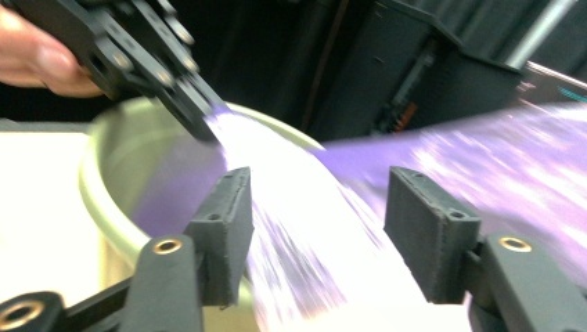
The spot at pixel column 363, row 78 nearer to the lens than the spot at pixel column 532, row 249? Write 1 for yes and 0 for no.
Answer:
0
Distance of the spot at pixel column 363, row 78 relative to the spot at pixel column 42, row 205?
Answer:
Straight line: 148.5 centimetres.
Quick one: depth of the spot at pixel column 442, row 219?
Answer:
About 7.1 centimetres.
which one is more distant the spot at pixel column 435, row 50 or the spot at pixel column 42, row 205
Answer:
I think the spot at pixel column 435, row 50.
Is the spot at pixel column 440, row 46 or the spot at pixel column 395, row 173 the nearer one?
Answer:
The nearer one is the spot at pixel column 395, row 173.
